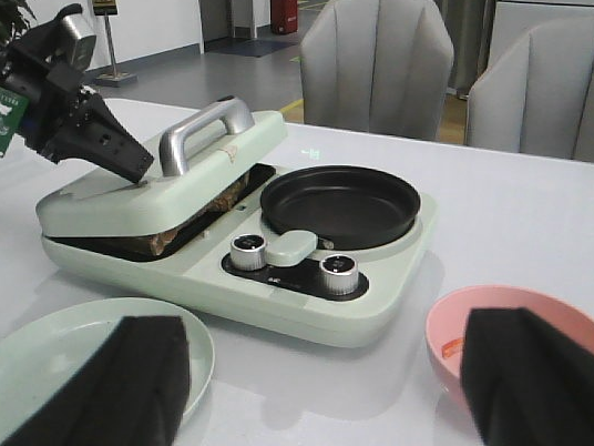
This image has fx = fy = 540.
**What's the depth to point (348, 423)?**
around 40.4 cm

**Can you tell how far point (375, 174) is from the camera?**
around 61.4 cm

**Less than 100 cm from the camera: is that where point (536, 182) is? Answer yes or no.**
yes

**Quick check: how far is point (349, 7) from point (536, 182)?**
around 118.3 cm

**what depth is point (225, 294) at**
around 45.6 cm

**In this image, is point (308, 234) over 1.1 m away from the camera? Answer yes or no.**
no

